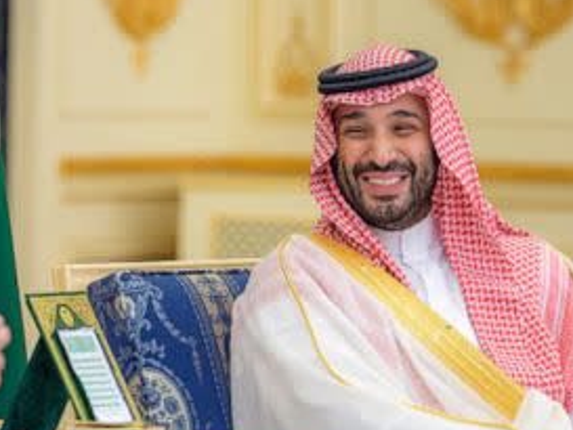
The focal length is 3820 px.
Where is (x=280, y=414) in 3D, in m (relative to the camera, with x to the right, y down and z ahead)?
(-0.01, 0.32, 6.19)

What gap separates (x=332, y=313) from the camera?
20.8ft

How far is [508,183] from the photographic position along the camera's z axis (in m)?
11.7

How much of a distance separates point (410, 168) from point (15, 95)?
13.8 ft

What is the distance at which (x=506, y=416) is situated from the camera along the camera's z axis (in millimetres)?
6284

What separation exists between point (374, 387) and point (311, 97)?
19.3ft

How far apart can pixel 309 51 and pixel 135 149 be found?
76cm

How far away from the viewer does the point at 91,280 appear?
21.4 ft

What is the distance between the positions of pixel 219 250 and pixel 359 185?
204 inches

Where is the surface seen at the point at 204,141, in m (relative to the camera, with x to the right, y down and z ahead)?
(-0.26, -0.23, 12.05)

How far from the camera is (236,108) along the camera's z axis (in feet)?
39.9

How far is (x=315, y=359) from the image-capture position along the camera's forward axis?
20.3ft

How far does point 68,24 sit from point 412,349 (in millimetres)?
4898

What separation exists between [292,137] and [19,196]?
1623mm

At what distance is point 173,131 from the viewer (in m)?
11.9

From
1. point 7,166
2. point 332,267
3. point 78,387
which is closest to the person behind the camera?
point 78,387

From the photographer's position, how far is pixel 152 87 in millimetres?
11664

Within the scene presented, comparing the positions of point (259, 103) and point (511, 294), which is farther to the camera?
point (259, 103)

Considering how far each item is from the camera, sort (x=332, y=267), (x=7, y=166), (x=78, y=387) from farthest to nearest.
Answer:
(x=7, y=166) > (x=332, y=267) > (x=78, y=387)

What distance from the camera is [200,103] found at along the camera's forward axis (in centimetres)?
1198

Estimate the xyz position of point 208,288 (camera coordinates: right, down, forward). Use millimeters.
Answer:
(-133, 126, 6555)

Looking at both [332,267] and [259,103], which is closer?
[332,267]

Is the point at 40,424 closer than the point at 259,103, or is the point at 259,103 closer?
the point at 40,424
